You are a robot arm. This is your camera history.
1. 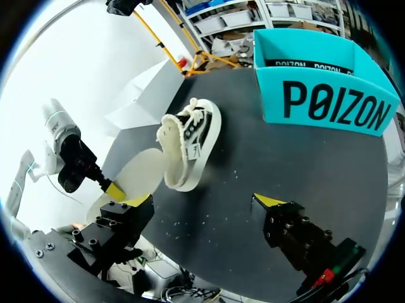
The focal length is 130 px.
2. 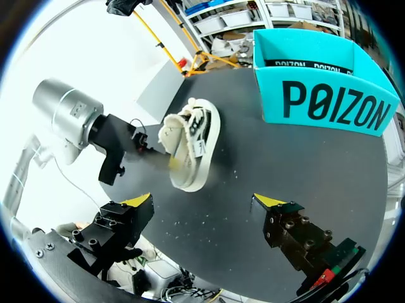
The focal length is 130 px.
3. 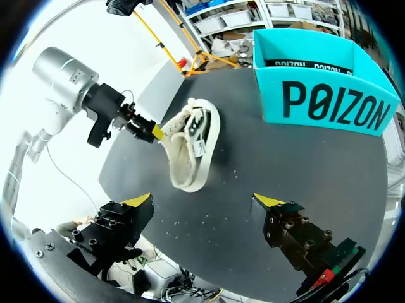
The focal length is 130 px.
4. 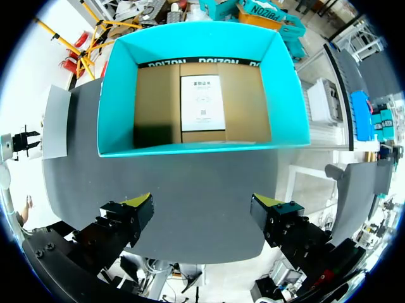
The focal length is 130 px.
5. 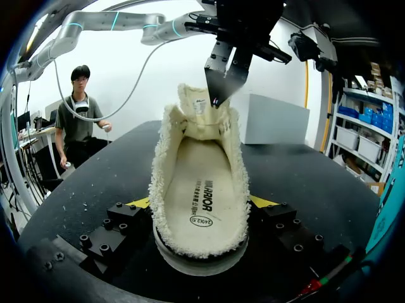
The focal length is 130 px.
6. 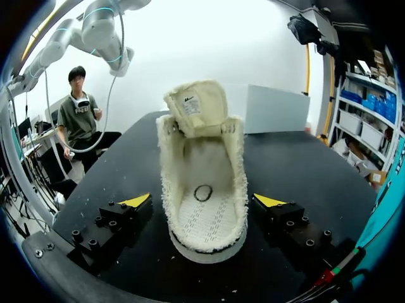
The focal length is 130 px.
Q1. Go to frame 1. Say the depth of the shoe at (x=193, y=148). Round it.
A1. About 29 centimeters from the camera.

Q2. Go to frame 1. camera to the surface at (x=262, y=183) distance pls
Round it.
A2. 24 centimeters or so.

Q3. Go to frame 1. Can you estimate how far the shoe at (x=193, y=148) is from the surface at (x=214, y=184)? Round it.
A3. It comes to 9 centimeters.

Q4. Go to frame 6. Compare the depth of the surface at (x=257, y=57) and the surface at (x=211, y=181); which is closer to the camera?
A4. That's the surface at (x=211, y=181).

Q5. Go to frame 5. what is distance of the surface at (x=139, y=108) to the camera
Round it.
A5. I'd estimate 123 centimeters.

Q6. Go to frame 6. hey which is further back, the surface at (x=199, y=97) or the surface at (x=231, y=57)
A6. The surface at (x=231, y=57) is the more distant one.

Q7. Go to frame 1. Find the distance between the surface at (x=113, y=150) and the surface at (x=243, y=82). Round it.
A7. It comes to 73 centimeters.

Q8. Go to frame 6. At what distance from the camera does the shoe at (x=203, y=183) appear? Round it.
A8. It's about 18 centimeters away.

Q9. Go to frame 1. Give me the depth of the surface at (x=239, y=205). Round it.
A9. Depth: 25 centimeters.

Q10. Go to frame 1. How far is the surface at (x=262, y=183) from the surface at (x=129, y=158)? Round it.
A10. About 50 centimeters.

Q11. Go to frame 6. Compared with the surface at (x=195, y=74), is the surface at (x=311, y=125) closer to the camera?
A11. No

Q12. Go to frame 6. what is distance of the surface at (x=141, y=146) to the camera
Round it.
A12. I'd estimate 31 centimeters.

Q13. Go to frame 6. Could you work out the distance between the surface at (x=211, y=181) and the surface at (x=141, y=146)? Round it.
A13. That's roughly 22 centimeters.

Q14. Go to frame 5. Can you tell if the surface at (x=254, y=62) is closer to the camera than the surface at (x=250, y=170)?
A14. No

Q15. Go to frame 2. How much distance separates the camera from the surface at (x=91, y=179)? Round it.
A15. It's roughly 110 centimeters from the lens.

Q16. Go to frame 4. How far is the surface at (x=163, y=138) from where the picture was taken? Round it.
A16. Around 35 centimeters.

